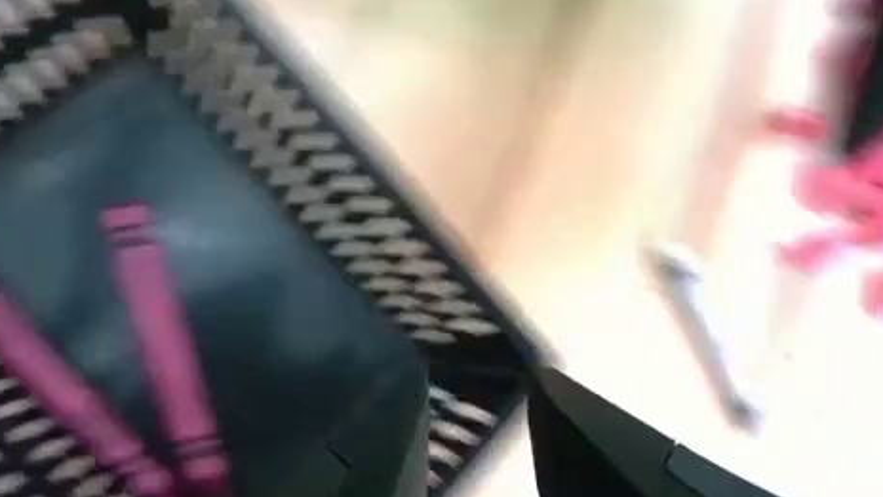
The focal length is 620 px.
Operator: Would pulling the pink crayon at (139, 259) to the right bring it closer to the centre of the photo?
Robot: Yes
Operator: Would the black basket at (63, 79) mostly fit inside a crop of the image's left half?
Robot: Yes
Operator: If the gripper's lateral error is its position minus the pink crayon's, with leftward positive in the camera view, is that error negative or positive?
Robot: Negative
Operator: Suppose the black basket at (63, 79) gets flicked horizontally so it leaves the picture as soon as possible. Does it go left or right?
Robot: Left
